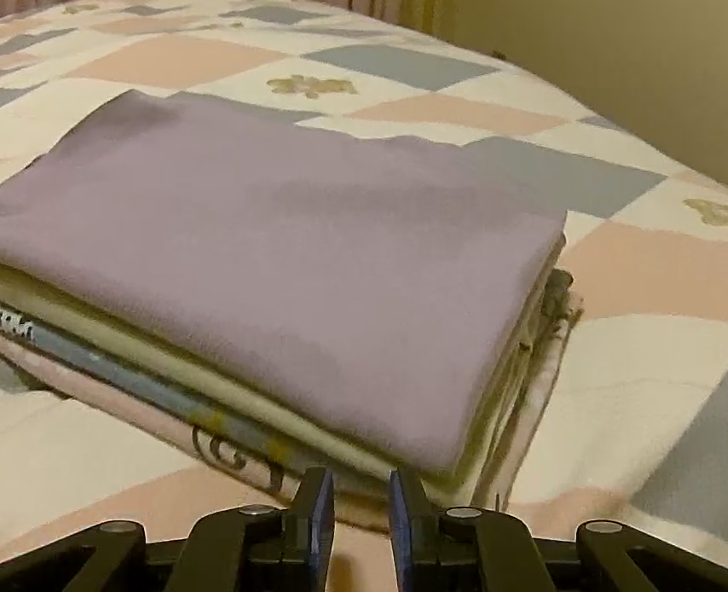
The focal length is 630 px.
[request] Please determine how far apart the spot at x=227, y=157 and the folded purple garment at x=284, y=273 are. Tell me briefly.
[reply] Going straight from the spot at x=227, y=157 to the folded purple garment at x=284, y=273 covers 12.5 centimetres.
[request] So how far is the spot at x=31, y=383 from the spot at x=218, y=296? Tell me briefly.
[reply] Measured point to point, the spot at x=31, y=383 and the spot at x=218, y=296 are 10.5 centimetres apart.
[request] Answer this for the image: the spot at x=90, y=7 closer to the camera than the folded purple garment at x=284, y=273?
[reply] no
